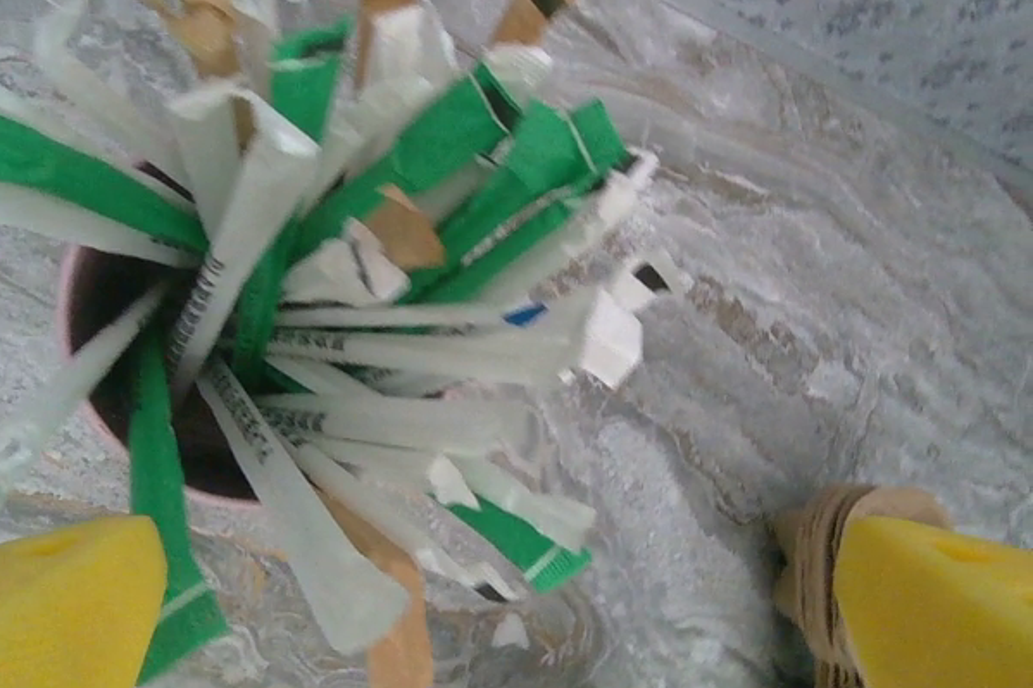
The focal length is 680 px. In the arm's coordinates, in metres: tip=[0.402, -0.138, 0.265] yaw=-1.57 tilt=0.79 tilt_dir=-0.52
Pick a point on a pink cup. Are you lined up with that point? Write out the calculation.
Pink cup: pixel (102, 318)
Where the gripper would land if lowered straight down: (378, 517)
Error right in the picture ≈ -0.060 m
Error up in the picture ≈ 0.048 m
Picture right, in the arm's axes = (cos(yaw), sin(yaw)) = (cos(-1.57), sin(-1.57)) = (0.001, -1.000)
Picture up, in the arm's axes = (-sin(yaw), cos(yaw)) = (1.000, 0.001)
Move = error right × picture right + error up × picture up = -0.060 × (0.001, -1.000) + 0.048 × (1.000, 0.001) = (0.048, 0.060) m
Target = tip + move = (0.402, -0.138) + (0.048, 0.060) = (0.450, -0.078) m
Length of the move = √(0.048² + 0.060²) = 0.077 m
Lined up (within 0.02 m)? 0.077 ≥ 0.02, so no
